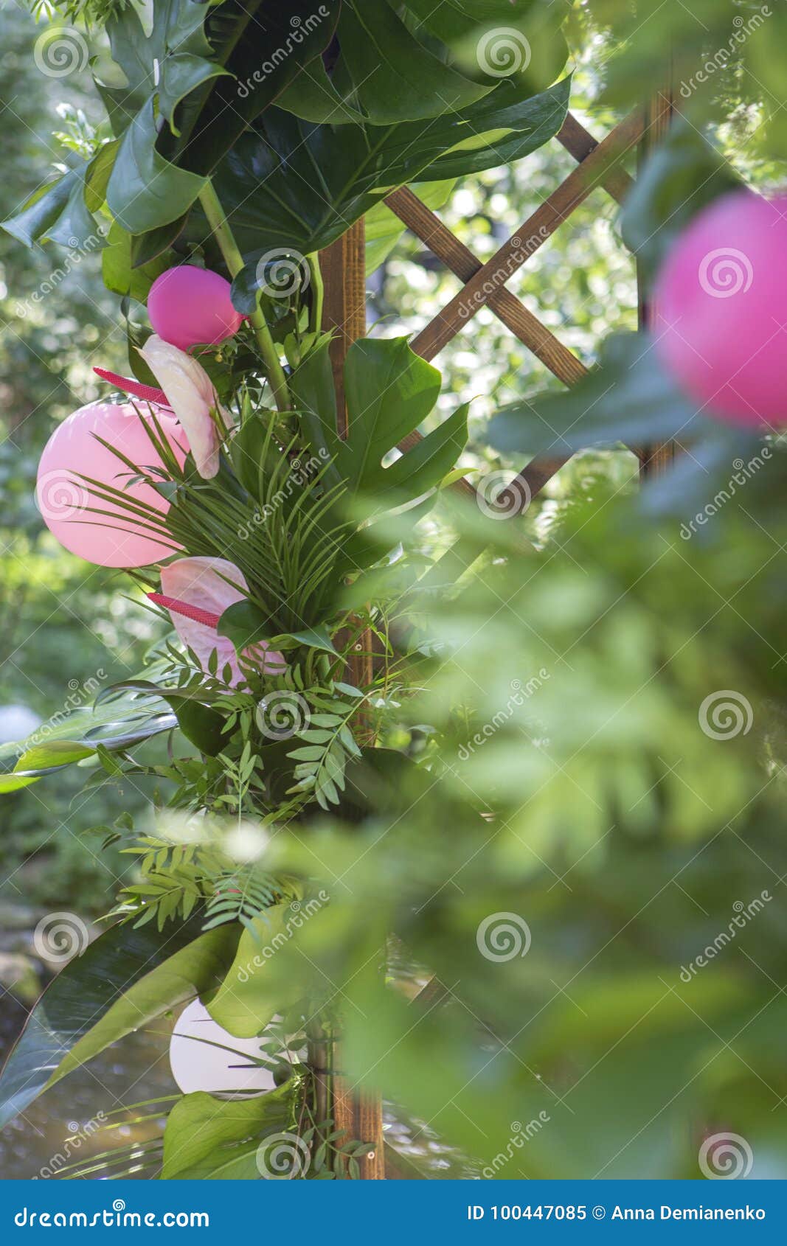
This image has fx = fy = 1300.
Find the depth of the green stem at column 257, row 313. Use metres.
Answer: 1.670 metres
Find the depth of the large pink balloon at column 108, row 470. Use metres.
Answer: 1.760 metres
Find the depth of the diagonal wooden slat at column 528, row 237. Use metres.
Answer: 1.859 metres
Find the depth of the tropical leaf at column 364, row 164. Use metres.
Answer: 1.658 metres
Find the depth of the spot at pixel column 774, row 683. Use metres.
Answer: 0.689 metres
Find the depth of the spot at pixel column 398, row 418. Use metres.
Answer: 1.590 metres
